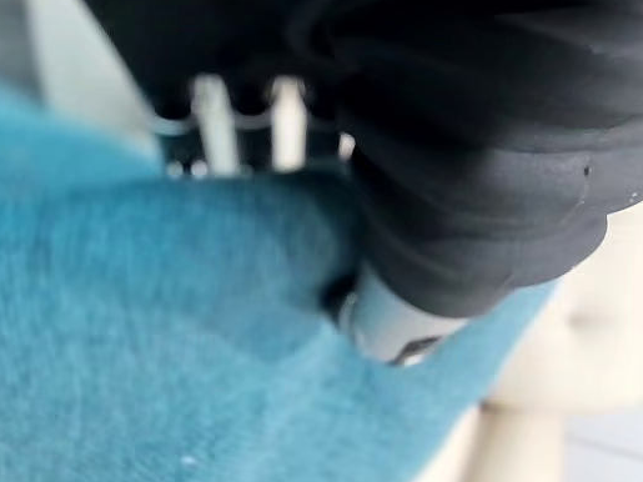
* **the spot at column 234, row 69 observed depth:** 0.093 meters
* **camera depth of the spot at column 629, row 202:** 0.075 meters
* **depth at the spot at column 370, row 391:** 0.119 meters
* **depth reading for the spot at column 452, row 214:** 0.071 meters
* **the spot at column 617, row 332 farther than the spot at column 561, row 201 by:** 0.830 meters
